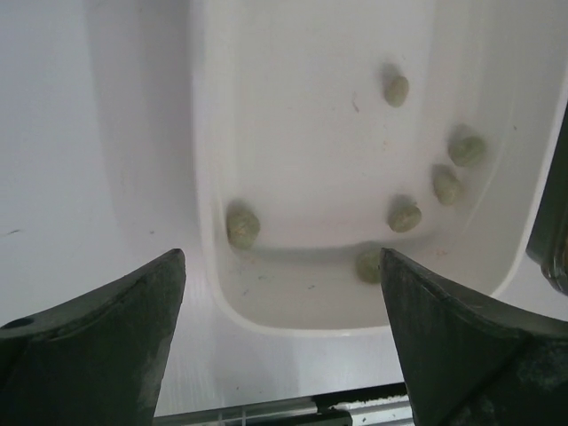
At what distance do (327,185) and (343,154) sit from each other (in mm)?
32

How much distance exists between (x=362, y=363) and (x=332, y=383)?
0.142ft

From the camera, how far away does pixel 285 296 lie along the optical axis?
12.06 inches

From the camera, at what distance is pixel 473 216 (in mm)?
355

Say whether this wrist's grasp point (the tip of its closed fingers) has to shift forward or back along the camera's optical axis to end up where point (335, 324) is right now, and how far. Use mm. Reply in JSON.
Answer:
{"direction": "forward", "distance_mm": 139}

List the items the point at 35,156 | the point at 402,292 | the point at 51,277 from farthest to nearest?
1. the point at 51,277
2. the point at 35,156
3. the point at 402,292

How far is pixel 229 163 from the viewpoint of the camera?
1.008 ft

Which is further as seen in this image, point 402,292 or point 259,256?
point 259,256

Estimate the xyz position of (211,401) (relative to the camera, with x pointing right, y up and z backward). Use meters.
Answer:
(-0.084, -0.210, -0.383)

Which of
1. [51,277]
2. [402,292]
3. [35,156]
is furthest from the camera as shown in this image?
[51,277]

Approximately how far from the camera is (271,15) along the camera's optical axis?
0.914ft

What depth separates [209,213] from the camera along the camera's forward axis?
9.40 inches

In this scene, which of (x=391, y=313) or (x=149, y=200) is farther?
(x=149, y=200)

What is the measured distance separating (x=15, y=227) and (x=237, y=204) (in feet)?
0.621

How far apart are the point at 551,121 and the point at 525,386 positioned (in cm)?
29.4

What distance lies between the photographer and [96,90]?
272 millimetres

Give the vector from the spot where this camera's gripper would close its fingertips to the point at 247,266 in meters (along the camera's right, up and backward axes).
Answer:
(-0.034, -0.030, -0.170)

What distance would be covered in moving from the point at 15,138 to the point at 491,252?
42.6 centimetres

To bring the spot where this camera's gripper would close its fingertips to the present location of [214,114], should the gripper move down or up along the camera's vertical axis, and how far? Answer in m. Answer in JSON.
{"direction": "up", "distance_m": 0.102}

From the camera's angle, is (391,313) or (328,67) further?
(328,67)

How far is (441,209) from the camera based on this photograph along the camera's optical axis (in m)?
0.361

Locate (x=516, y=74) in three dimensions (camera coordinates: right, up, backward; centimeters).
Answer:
(20.7, 12.6, -30.9)

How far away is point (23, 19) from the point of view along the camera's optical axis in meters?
0.252

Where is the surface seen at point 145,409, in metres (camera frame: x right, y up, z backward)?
(-0.044, -0.061, -0.107)

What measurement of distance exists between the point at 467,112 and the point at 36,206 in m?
0.401

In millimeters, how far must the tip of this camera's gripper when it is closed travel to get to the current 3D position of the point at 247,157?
176

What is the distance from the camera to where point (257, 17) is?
277 millimetres
